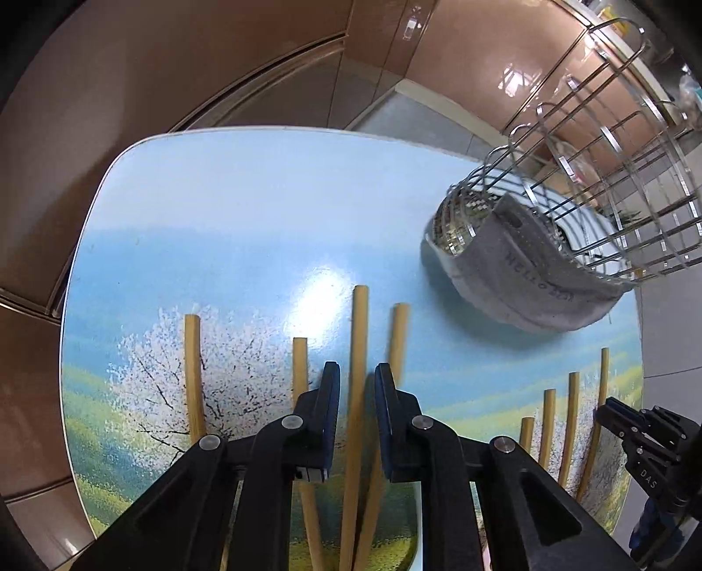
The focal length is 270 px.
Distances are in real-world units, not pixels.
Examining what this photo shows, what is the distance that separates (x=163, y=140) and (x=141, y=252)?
97mm

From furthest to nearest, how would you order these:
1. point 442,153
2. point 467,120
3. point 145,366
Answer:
1. point 467,120
2. point 442,153
3. point 145,366

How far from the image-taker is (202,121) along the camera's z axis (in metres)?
0.203

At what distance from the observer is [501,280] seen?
0.364ft

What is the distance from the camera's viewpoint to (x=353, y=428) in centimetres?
12.3

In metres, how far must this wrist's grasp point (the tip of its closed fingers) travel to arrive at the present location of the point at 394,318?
0.035

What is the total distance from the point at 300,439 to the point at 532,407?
0.541ft

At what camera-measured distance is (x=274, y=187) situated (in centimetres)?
14.9

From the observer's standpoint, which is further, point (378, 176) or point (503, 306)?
point (378, 176)

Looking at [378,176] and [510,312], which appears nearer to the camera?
[510,312]

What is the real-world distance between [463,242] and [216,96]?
28.6cm

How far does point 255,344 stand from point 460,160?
0.661 ft

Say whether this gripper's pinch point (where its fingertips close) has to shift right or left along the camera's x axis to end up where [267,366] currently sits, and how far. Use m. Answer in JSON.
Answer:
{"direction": "left", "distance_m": 0.043}

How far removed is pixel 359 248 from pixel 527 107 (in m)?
1.047

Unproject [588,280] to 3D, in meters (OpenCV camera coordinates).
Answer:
(0.105, -0.009, 0.089)

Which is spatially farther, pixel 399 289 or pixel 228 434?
pixel 399 289

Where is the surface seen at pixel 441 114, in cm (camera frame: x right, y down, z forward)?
(35.4, -76.8, 89.7)

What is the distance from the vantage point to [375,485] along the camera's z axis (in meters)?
0.116

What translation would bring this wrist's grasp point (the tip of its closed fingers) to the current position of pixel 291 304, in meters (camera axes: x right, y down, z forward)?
(-0.032, -0.032, 0.005)

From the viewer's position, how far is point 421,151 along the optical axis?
0.182 metres

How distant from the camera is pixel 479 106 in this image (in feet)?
2.520

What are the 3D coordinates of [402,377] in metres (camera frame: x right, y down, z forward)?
(0.024, 0.041, 0.138)

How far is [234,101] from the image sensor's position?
0.226 meters

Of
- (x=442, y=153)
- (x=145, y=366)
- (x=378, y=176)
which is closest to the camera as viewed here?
(x=145, y=366)

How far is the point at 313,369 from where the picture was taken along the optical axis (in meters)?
0.129

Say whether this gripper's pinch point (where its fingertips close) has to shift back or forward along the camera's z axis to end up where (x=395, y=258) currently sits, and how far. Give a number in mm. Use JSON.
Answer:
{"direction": "forward", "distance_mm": 23}

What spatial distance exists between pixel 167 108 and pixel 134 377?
22.9 cm
